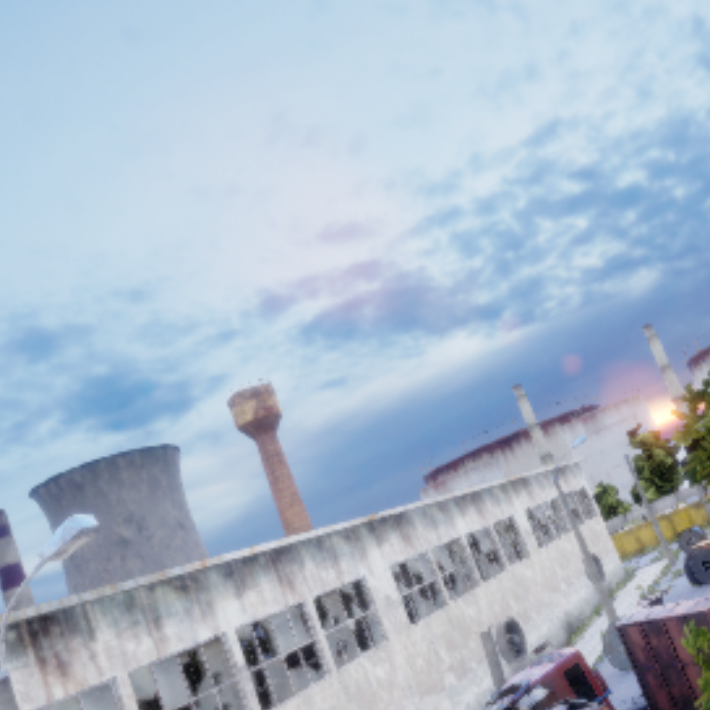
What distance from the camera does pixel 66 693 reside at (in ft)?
67.7

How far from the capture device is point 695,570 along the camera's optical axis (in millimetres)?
44094

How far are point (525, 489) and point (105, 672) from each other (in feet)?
113

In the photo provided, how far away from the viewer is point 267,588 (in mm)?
27652

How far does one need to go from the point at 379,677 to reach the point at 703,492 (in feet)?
165

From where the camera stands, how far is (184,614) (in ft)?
80.1

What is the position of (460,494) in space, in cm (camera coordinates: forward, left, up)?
(4195, -566, -717)

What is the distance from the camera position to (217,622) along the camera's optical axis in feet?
83.0

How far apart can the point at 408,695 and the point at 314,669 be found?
1110 inches

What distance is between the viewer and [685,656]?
79.3 ft

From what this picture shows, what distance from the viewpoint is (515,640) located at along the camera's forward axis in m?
39.3

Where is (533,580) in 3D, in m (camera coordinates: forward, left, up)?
(46.20, -10.39, -12.94)

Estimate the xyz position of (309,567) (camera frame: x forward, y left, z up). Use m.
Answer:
(29.89, 1.20, -7.42)

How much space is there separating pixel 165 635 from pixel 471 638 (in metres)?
17.7

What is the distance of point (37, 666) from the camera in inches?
803

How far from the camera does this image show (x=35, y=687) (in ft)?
66.0

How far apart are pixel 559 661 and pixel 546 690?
9.31ft
